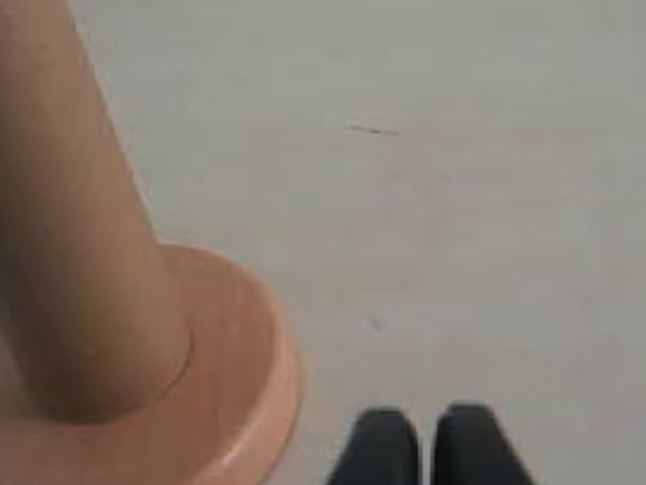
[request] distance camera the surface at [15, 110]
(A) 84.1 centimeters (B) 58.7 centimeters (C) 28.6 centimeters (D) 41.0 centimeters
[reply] C
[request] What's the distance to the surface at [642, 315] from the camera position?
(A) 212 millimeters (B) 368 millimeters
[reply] B
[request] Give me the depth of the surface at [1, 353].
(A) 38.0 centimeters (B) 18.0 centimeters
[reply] A
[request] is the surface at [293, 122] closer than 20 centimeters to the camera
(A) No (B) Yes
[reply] A
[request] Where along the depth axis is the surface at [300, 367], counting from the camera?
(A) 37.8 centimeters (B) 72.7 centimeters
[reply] A
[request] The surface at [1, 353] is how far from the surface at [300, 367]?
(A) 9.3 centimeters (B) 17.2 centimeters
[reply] A
